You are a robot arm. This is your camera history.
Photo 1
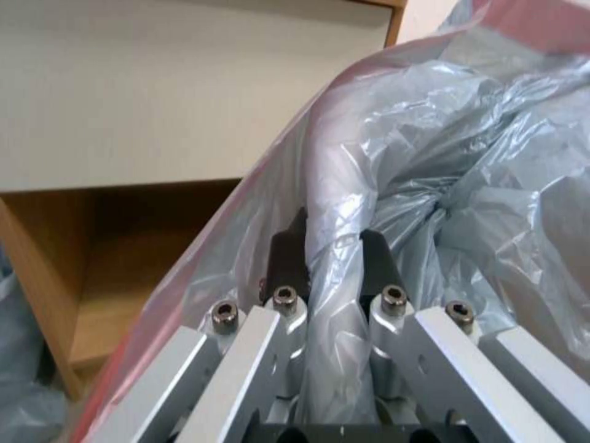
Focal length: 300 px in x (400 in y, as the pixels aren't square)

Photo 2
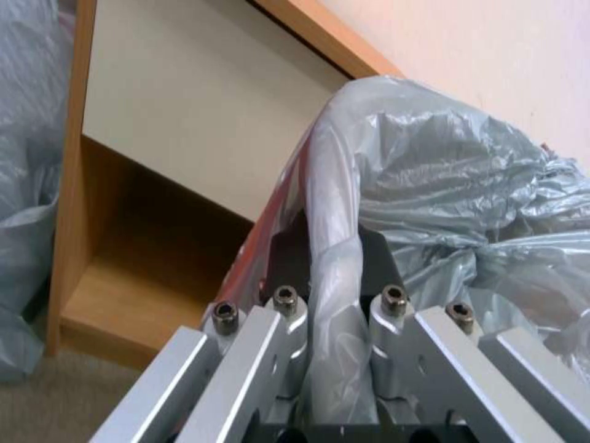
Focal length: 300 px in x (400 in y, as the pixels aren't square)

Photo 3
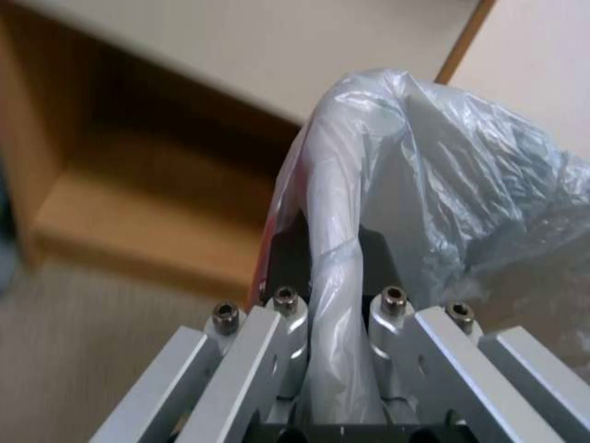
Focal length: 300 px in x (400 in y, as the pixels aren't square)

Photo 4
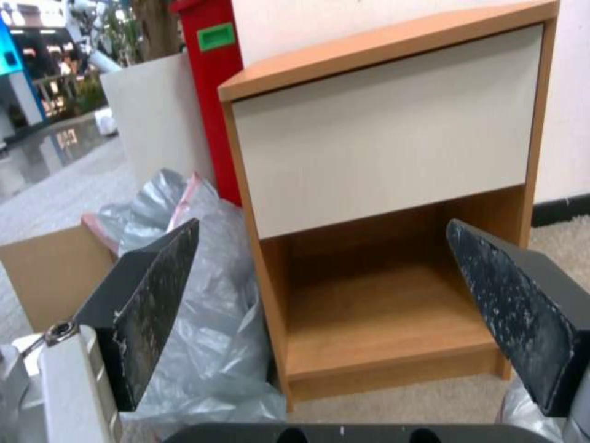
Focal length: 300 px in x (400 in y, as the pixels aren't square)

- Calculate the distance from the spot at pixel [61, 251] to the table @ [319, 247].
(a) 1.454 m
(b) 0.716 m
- (b)
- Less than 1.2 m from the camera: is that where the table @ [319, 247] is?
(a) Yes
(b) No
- (a)
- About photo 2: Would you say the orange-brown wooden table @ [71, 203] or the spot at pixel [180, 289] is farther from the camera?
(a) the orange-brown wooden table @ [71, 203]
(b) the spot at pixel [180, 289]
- (b)
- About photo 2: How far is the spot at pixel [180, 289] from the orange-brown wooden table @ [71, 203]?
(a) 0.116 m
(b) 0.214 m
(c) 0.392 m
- (b)
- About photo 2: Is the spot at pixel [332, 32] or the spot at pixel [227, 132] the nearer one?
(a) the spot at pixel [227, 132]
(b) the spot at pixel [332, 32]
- (b)
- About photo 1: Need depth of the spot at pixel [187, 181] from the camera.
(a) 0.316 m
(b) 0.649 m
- (a)
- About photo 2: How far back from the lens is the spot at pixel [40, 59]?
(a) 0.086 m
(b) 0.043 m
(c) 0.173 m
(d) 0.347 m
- (d)
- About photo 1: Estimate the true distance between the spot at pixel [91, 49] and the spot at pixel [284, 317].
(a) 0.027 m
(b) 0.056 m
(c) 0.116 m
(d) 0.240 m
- (d)
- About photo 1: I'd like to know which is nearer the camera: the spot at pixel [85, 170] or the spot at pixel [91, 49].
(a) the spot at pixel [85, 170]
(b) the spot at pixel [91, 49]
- (b)
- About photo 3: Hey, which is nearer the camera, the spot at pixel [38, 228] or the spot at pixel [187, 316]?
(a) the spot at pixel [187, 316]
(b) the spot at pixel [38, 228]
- (b)
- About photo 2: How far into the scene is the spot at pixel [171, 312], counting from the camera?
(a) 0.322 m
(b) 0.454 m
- (b)
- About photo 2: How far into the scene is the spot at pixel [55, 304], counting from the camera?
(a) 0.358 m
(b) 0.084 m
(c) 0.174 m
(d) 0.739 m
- (a)
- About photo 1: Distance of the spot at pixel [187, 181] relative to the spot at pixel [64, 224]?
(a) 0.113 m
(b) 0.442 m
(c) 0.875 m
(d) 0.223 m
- (d)
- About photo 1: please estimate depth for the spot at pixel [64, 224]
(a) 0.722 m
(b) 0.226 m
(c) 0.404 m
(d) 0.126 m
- (c)
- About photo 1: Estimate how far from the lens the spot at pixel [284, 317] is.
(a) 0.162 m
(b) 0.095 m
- (b)
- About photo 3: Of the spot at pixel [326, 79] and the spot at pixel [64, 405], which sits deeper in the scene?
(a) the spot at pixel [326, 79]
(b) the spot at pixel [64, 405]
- (b)
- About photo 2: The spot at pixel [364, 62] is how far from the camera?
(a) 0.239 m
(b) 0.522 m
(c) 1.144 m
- (a)
